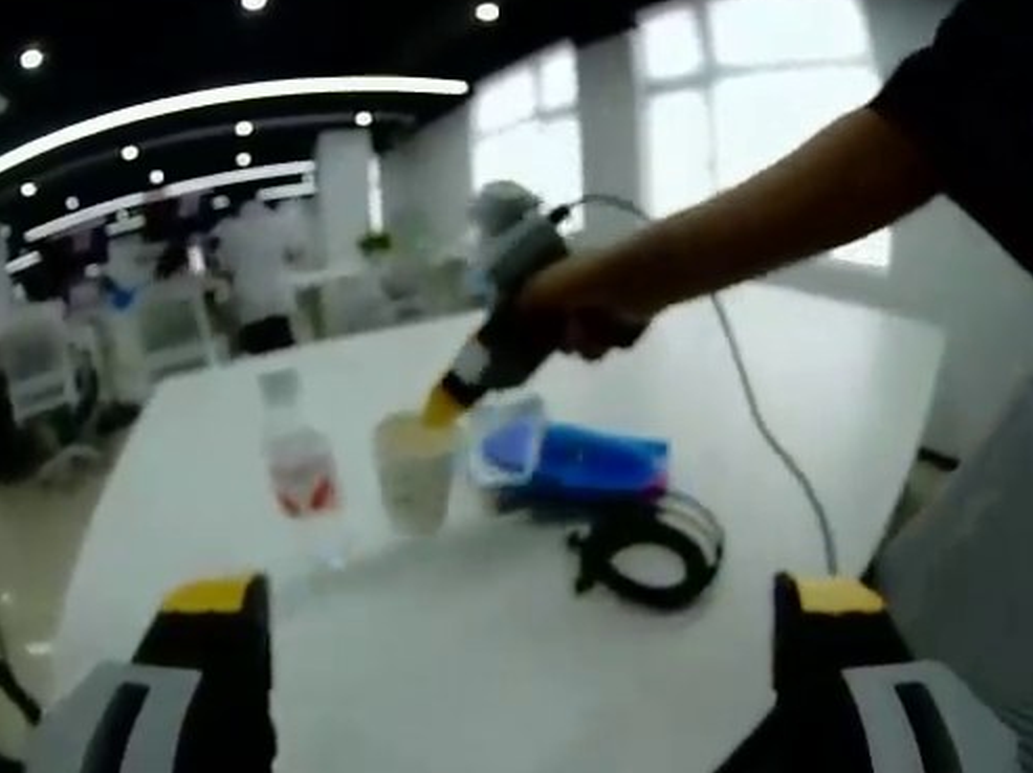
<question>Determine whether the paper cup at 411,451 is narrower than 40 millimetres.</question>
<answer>No.</answer>
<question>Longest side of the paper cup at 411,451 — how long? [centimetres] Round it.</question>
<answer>10 centimetres.</answer>
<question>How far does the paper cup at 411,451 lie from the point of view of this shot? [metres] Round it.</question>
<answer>0.32 metres.</answer>
